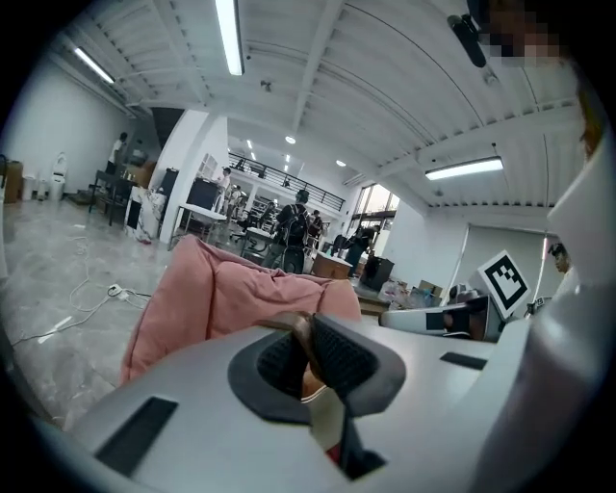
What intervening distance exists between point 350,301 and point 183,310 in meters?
0.515

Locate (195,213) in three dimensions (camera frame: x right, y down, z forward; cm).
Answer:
(-181.5, -52.3, 197.5)

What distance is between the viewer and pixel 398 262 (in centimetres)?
367.5

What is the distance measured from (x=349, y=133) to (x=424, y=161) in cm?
131.3

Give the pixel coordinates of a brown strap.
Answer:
(301, 333)

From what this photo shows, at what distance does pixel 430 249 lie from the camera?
9.436 ft

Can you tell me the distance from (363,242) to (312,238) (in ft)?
5.388

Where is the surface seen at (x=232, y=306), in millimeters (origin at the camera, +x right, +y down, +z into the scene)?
(-209, 169, 356)

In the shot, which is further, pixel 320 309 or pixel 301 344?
pixel 320 309

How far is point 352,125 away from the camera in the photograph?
1.837m

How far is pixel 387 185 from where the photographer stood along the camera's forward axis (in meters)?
2.740

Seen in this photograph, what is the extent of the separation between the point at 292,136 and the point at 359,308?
2.855m

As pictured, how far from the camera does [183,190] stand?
1.885 meters

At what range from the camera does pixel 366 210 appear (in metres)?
4.799

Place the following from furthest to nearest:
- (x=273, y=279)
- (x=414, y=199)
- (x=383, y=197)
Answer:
1. (x=383, y=197)
2. (x=414, y=199)
3. (x=273, y=279)

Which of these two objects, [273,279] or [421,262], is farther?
[421,262]

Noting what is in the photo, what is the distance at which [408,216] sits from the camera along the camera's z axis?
3.745 meters

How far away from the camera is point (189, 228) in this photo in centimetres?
209.8
